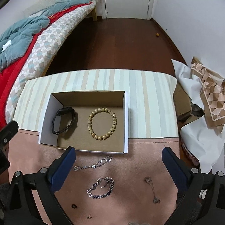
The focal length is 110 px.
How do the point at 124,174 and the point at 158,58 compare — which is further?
the point at 158,58

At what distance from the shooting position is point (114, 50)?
1.02m

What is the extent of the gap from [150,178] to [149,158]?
50mm

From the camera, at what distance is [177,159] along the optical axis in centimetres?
7.5

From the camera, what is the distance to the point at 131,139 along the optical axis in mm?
244

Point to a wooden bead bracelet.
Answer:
[102, 124]

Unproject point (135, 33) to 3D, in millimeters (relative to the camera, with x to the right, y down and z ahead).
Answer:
(298, -1117, 1176)

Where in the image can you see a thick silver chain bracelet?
(101, 188)

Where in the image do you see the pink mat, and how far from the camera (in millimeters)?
(133, 199), 187 millimeters

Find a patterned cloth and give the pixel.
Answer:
(213, 97)

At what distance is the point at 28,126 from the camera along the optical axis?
0.888 feet

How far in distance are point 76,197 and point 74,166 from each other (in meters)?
0.09

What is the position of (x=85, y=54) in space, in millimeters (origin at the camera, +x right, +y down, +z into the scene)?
(-306, -643, 1023)

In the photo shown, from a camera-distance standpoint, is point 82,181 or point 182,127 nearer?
point 82,181

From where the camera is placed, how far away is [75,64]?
3.174 ft

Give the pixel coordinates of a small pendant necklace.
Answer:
[152, 189]

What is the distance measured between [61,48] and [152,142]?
1.50 m

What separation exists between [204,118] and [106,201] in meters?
0.66

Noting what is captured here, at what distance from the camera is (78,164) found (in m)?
0.23

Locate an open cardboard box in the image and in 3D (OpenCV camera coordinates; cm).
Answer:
(125,121), at (2.4, 1.6, 18.6)

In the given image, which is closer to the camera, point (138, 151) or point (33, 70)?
point (138, 151)

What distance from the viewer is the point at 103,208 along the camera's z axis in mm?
180

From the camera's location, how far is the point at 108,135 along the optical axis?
0.24 meters
